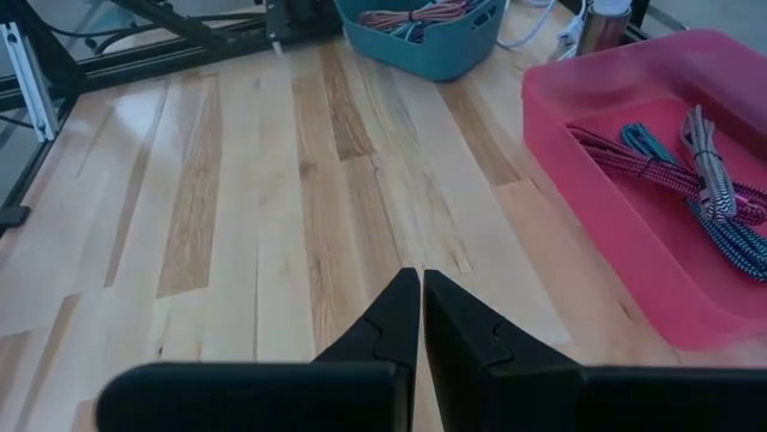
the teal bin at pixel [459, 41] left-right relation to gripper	right
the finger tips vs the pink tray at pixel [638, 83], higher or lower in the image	lower
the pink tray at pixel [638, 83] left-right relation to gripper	right
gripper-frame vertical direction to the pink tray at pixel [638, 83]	up
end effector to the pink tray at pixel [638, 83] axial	32 cm
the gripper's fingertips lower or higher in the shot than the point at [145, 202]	lower
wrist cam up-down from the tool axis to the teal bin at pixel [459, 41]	up by 9 cm
